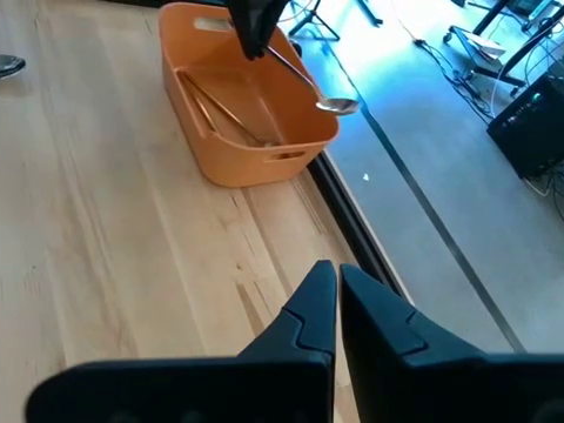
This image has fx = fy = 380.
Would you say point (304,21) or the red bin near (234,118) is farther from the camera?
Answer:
point (304,21)
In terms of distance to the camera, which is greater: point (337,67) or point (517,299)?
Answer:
point (337,67)
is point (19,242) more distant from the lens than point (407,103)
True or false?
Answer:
false
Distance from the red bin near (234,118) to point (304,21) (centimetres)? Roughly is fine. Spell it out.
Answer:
two hundred twenty-seven centimetres
